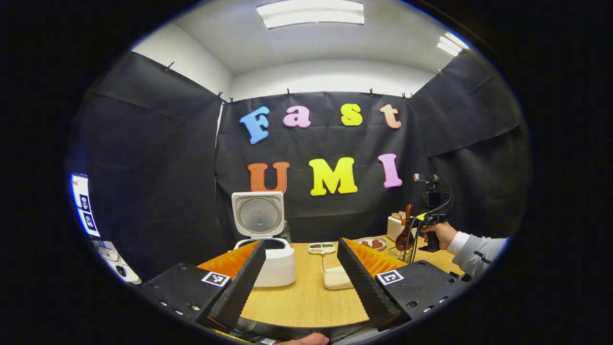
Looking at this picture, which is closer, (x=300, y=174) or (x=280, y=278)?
(x=280, y=278)

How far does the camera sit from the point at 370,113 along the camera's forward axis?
3.603 feet

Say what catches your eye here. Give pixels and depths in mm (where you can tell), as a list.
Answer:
- wire chopstick holder (400, 254)
- white rice cooker (275, 266): 367 mm
- clear rice container (337, 277)
- wooden spoon (406, 232)

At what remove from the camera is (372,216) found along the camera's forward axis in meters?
0.972

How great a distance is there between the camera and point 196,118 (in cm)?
84.4

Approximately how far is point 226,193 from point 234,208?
0.519m

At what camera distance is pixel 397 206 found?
0.960m

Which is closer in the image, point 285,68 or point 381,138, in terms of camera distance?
point 381,138

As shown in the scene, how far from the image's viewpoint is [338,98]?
1.139m

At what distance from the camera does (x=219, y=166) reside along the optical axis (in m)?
1.038

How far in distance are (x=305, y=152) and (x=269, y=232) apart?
26.68 inches

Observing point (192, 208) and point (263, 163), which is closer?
point (192, 208)

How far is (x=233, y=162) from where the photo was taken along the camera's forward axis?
41.89 inches

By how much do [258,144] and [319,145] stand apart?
461 millimetres

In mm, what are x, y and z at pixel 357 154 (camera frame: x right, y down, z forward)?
(371, -168, 1064)

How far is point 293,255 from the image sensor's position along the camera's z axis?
406 mm

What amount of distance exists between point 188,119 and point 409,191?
5.568 ft

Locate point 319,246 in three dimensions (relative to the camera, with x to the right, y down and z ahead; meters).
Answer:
(0.072, 0.462, 0.790)
